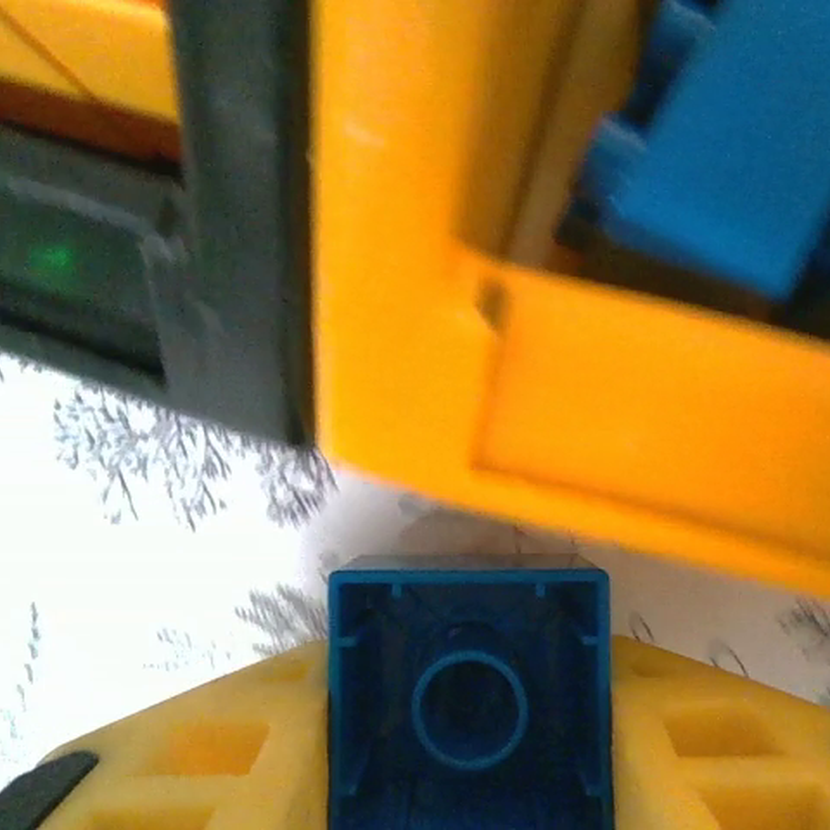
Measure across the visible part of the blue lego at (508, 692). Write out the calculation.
Real size: about 3.1 cm
Endpoints: (327, 692), (611, 692)
Size in the image = 611 - 327 = 284 px
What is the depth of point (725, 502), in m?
0.061
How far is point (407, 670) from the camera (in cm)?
8.5
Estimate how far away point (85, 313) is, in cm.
6.7
